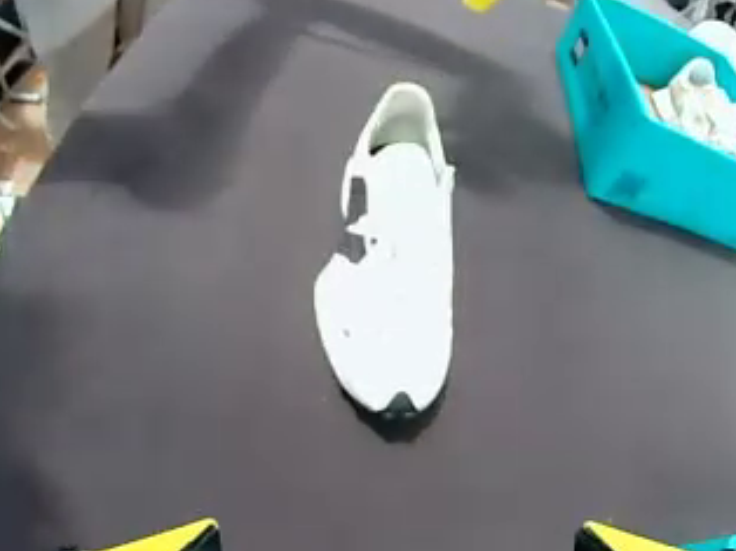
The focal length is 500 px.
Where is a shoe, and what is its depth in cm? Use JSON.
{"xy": [406, 259], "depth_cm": 35.8}
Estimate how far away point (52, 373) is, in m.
0.350
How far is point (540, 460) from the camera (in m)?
0.408
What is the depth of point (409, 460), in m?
0.387
